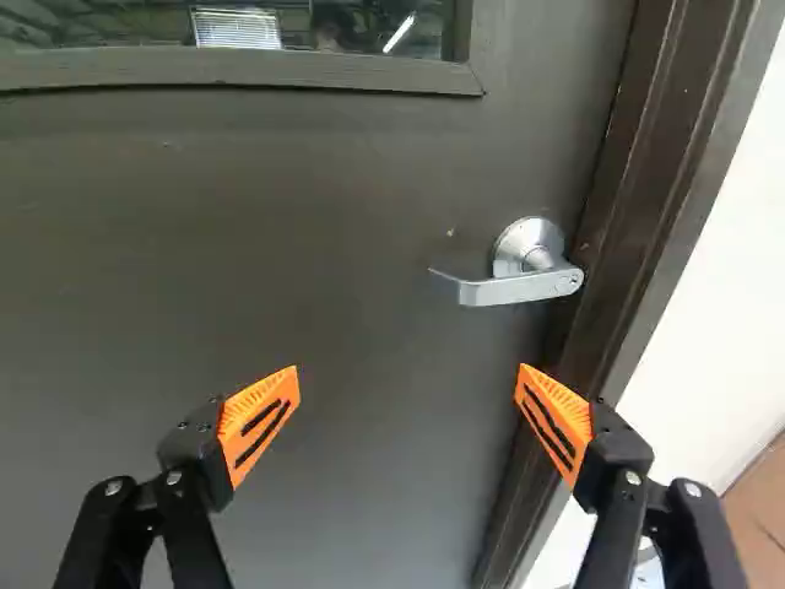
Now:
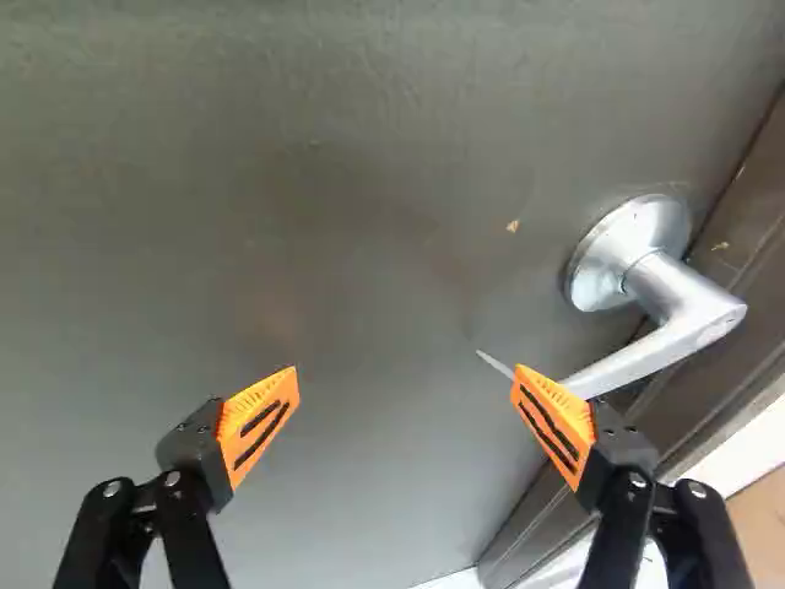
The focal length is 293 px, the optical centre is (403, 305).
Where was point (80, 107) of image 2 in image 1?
[237, 165]
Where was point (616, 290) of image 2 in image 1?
[519, 270]
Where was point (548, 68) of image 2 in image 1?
[456, 151]
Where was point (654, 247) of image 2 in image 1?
[537, 245]
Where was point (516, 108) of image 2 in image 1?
[443, 170]
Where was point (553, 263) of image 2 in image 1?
[480, 256]
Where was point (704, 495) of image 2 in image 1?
on the gripper
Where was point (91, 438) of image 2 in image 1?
[175, 371]
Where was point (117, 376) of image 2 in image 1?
[209, 319]
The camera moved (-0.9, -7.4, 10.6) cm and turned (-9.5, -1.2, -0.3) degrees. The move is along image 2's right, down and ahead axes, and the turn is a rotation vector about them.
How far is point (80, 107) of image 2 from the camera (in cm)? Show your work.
Match in image 1: (237, 165)
Lens distortion: too large to triangulate
Depth by eye ~ 9.6 cm
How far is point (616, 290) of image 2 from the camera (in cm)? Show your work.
Match in image 1: (519, 270)
Lens distortion: small
With the camera's turn undone = (519, 270) rotated by (9.5, 1.2, 0.3) degrees = (531, 219)
Parallax in x = 531 - 616 = -85 px
Pixels from centre = 531 - 403 = 128 px
Depth = (focal length * move right - pixels from centre * move ahead) / parallax = (293 * (-0.9) - 128 * 10.6) / (-85) = (-263.7 - 1356.8) / (-85) = -1620.5 / (-85) = 19.1 cm
